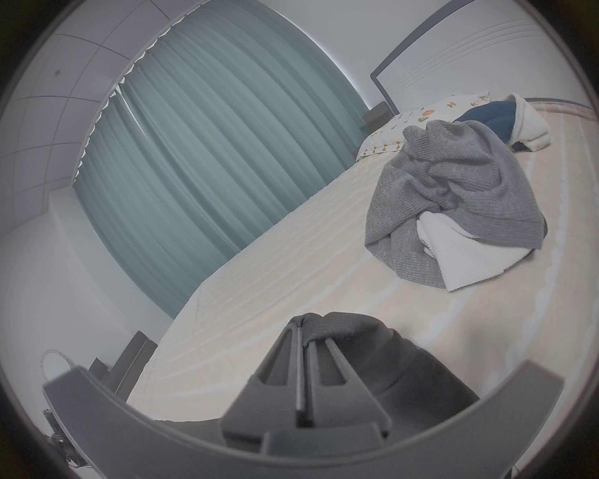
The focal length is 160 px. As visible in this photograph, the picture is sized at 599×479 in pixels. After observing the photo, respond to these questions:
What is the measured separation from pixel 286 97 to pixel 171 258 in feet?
6.289

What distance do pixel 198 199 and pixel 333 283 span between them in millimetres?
1463

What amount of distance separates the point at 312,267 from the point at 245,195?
115.2 cm

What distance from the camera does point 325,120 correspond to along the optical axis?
1129 mm

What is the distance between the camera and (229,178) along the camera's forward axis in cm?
123.8

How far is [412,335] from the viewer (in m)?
0.122

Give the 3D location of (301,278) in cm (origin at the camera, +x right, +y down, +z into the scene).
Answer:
(0.6, 8.3, 33.7)

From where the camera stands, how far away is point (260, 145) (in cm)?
115.6

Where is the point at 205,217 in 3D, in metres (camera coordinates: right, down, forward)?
(-0.857, -0.201, 1.346)

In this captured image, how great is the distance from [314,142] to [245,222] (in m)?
0.885

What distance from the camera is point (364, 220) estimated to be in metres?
0.352

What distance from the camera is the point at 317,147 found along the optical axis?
1.186 m

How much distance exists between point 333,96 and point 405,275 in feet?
5.061

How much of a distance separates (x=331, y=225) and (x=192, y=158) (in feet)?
4.559

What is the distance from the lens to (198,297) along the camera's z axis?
0.888 m

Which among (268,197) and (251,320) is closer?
(251,320)

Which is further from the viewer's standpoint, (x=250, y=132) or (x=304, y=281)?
(x=250, y=132)

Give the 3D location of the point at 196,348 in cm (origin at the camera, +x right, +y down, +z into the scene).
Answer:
(-29.6, 31.6, 36.4)

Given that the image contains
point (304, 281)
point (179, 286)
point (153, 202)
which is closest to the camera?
point (304, 281)

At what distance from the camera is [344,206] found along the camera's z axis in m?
0.498

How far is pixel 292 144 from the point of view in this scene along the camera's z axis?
3.832 feet

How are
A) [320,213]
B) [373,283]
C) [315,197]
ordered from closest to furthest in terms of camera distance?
[373,283] < [320,213] < [315,197]

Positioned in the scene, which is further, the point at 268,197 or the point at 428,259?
the point at 268,197
